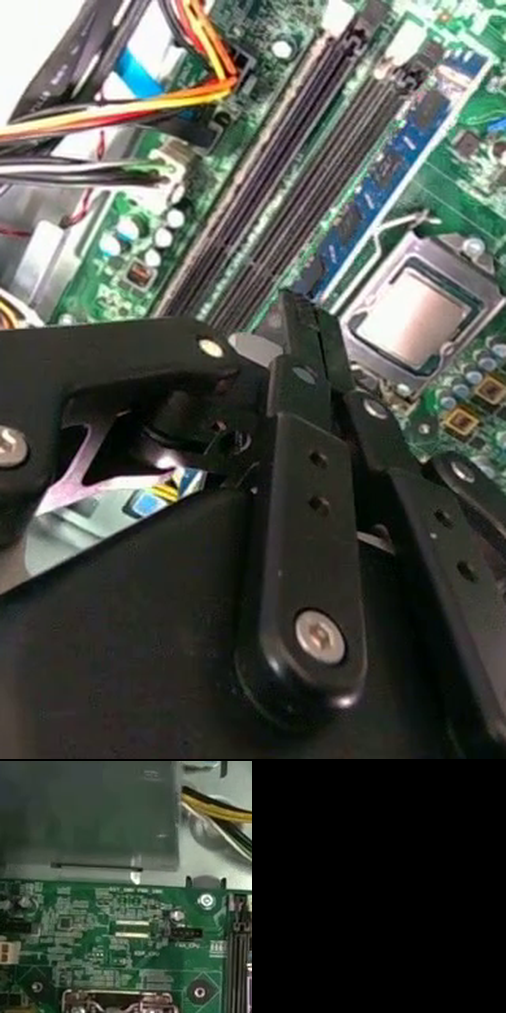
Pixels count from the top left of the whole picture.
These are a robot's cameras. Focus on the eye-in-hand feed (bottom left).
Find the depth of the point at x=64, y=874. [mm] 256 millimeters
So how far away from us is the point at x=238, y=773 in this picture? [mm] 261 millimeters
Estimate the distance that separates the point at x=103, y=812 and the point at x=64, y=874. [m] 0.102 meters
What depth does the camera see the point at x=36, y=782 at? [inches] 5.3 inches
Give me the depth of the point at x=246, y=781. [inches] 10.2 inches
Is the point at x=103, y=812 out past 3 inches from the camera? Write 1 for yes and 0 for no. 1
